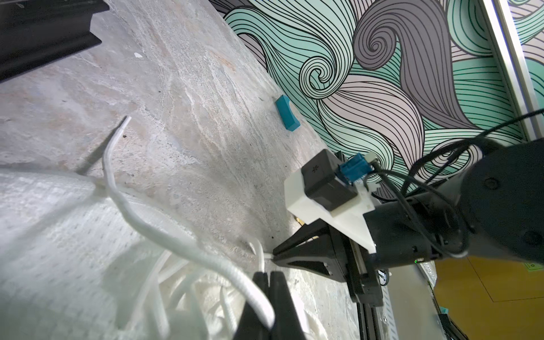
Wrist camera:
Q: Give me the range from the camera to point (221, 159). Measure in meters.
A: 0.248
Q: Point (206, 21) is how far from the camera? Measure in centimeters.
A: 38.7
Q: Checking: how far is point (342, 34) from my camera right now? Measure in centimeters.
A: 49.0
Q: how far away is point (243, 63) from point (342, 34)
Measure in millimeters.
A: 274
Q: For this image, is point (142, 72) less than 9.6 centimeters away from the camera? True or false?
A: false
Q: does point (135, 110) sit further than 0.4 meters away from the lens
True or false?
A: false
